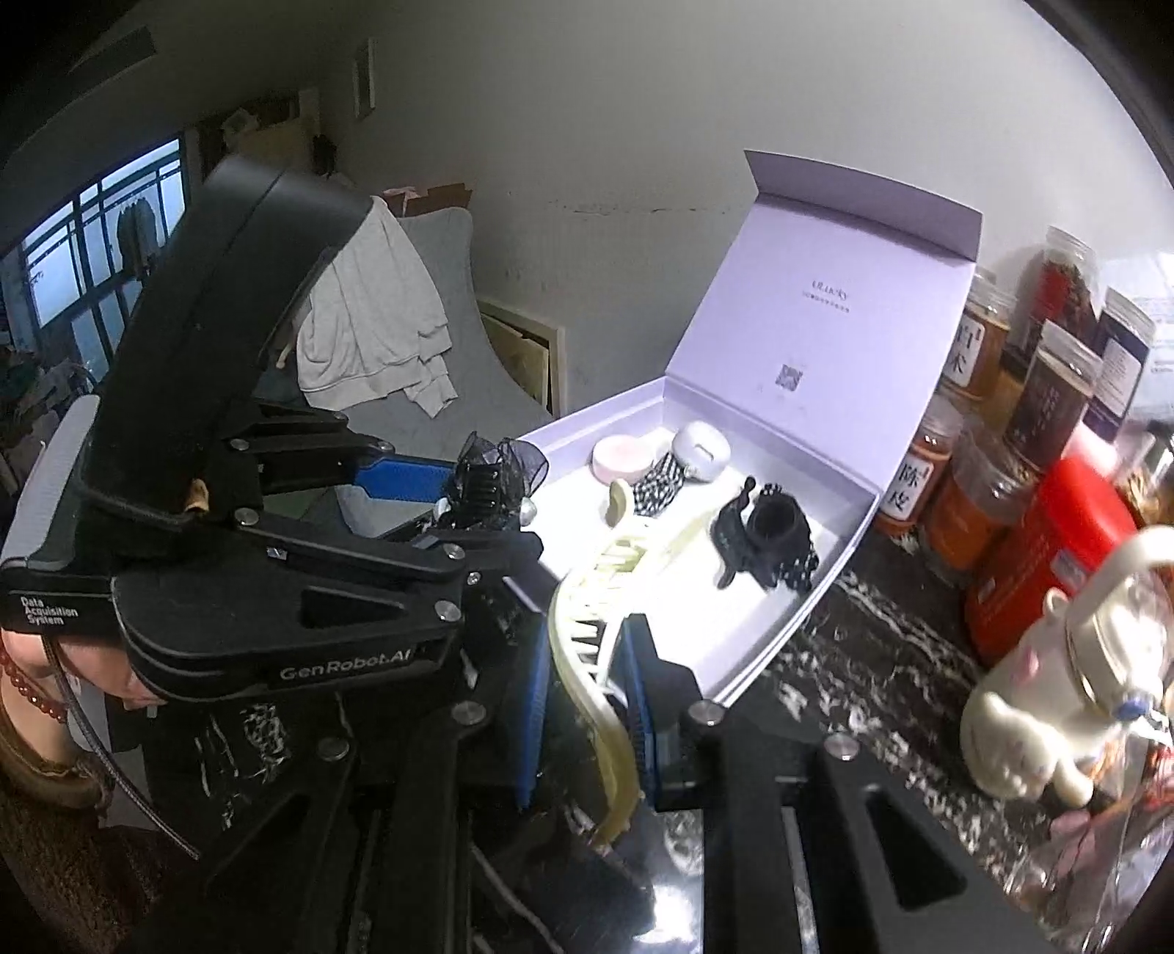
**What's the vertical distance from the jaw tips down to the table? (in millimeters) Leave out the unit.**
130

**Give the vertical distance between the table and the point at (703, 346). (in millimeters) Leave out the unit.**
95

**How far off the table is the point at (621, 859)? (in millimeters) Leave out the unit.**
0

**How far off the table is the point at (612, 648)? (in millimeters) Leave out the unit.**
141

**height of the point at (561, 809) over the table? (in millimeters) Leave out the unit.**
0

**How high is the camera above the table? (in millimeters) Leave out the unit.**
244

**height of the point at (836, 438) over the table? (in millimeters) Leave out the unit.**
78

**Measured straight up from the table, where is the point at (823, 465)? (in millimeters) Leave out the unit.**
56

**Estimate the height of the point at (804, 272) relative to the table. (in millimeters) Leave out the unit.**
178

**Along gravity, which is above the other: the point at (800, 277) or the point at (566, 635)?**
point at (800, 277)

